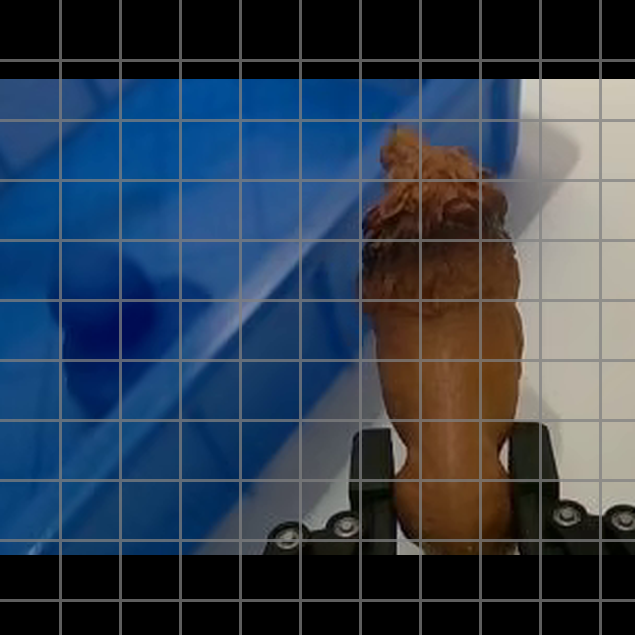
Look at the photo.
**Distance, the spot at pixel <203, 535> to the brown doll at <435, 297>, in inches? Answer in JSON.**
{"result_in": 4.3}

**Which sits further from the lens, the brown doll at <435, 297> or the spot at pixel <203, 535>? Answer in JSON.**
{"result": "spot at pixel <203, 535>"}

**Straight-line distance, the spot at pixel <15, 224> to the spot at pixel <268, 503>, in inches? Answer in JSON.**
{"result_in": 5.9}

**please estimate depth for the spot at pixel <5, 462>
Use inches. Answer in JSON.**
{"result_in": 10.3}

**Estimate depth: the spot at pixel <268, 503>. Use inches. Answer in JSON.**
{"result_in": 9.4}

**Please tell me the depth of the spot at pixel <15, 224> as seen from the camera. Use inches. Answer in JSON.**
{"result_in": 12.4}

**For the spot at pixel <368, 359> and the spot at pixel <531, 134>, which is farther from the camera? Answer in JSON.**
{"result": "spot at pixel <531, 134>"}

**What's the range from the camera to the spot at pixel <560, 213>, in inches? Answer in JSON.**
{"result_in": 11.0}

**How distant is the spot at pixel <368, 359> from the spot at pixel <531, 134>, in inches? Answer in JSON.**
{"result_in": 4.5}

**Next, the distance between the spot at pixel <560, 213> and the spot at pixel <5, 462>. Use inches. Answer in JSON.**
{"result_in": 7.7}

